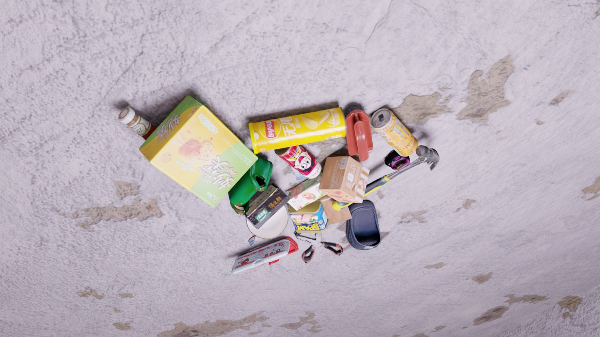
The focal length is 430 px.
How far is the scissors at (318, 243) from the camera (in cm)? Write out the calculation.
Edges: (294, 232), (343, 251)
Physical size across the view ≈ 17.4 cm
Size in pixels = √((343 − 294)² + (251 − 232)²) = 53 px
Distance = focal length × physical size / size in pixels = 430 × 17.4 / 53 = 141.2 cm
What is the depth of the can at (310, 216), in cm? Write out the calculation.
Edges: (289, 216), (326, 216)
Physical size across the view ≈ 10.6 cm
Size in pixels = 326 − 289 = 37 px
Distance = focal length × physical size / size in pixels = 430 × 10.6 / 37 = 123.2 cm
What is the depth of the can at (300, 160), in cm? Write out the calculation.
Edges: (285, 147), (318, 176)
Physical size across the view ≈ 10.6 cm
Size in pixels = √((318 − 285)² + (176 − 147)²) = 44 px
Distance = focal length × physical size / size in pixels = 430 × 10.6 / 44 = 103.6 cm
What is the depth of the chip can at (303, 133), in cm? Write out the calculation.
Edges: (250, 138), (345, 121)
Physical size across the view ≈ 21.6 cm
Size in pixels = √((345 − 250)² + (138 − 121)²) = 97 px
Distance = focal length × physical size / size in pixels = 430 × 21.6 / 97 = 95.8 cm
